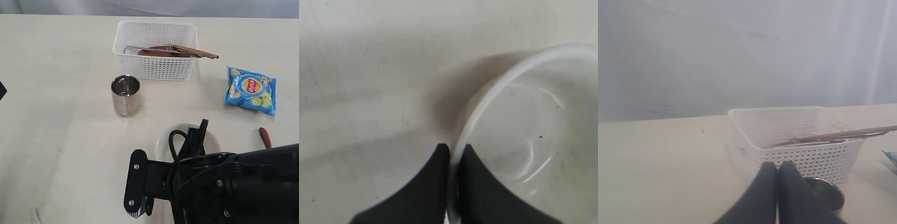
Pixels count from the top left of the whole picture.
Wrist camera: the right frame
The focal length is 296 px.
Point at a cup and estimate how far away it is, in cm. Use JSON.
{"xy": [829, 193], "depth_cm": 38.2}
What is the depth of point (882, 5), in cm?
101.9
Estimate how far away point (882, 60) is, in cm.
112.9
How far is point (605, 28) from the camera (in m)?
0.697
